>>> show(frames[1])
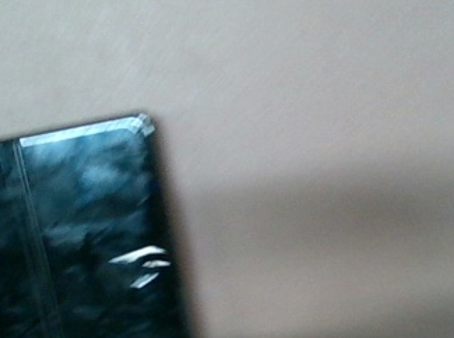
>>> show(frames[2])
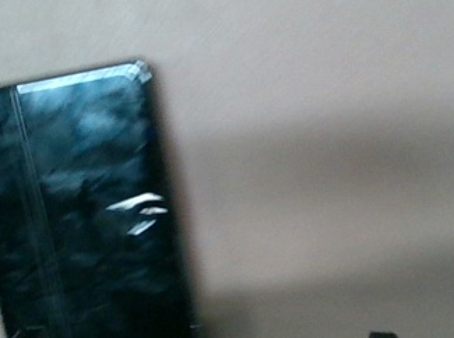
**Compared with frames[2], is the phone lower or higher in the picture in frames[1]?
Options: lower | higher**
lower

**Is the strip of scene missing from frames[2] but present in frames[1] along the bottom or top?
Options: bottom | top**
top

